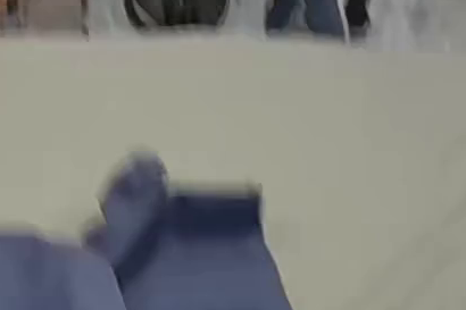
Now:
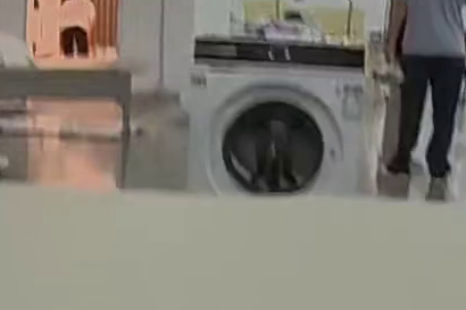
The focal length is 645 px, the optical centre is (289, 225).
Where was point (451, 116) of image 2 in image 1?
out of view
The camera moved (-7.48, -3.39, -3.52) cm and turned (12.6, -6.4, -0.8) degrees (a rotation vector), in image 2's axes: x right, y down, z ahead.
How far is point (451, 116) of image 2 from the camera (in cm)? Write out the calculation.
In image 1: out of view, so can't triangulate
Depth by eye ~ 381.2 cm
